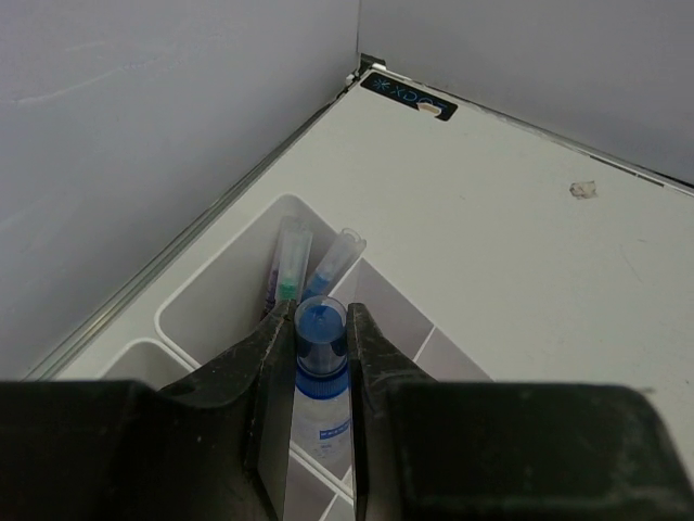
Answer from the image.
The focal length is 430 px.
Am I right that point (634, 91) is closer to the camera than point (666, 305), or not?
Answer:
No
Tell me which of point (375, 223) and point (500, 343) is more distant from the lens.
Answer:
point (375, 223)
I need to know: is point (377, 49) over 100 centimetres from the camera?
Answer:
No
